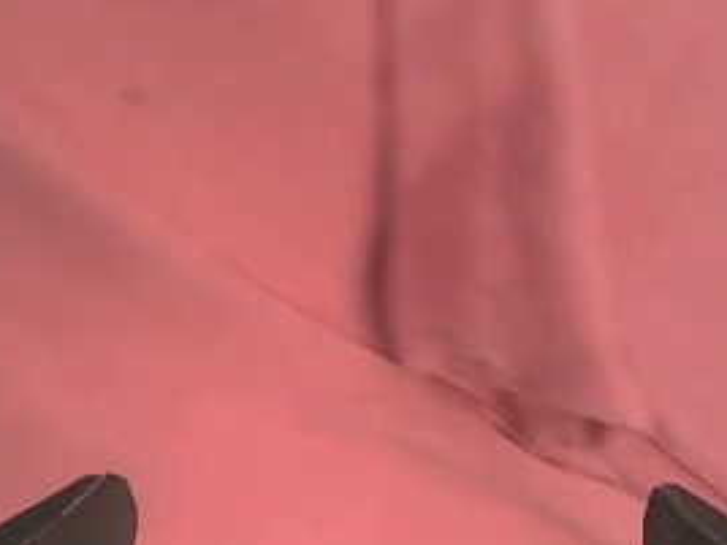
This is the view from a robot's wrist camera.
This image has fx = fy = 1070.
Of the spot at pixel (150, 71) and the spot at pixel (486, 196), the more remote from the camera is the spot at pixel (486, 196).
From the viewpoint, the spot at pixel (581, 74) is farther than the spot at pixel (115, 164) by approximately 4 cm.
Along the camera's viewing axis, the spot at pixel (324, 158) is 24 cm out.
